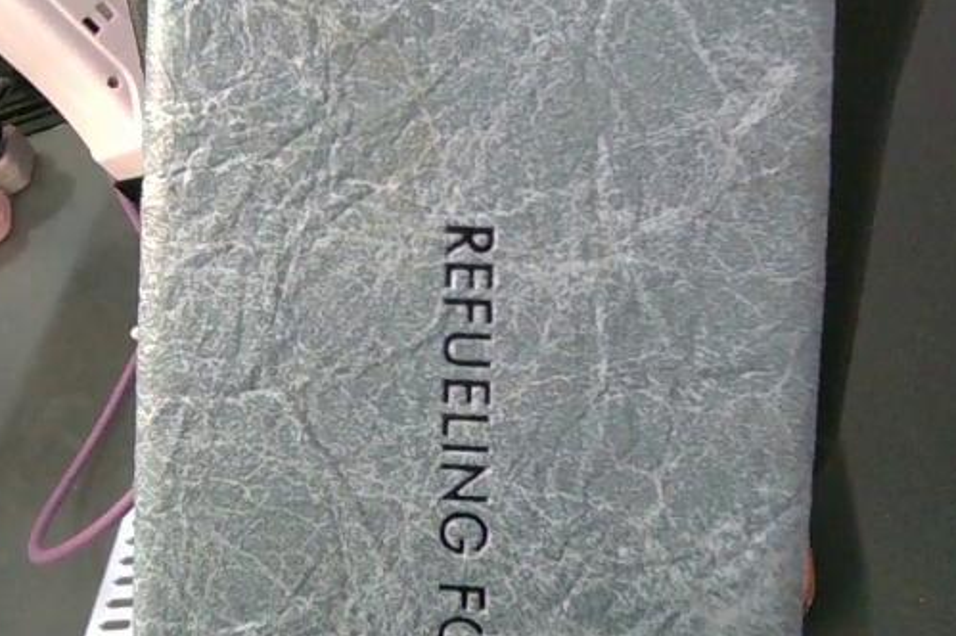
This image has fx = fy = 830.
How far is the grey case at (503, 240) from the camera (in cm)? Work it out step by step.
Physical size: about 6.3 cm
Endpoints: (144, 234), (822, 246)
Apparent size = sqrt((822 - 144)^2 + (246 - 234)^2) = 678 px
Depth = focal length * physical size / apparent size = 830 * 6.3 / 678 = 7.7 cm
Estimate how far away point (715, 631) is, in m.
0.075
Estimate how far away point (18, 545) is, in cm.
47.9
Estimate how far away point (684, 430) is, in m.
0.076
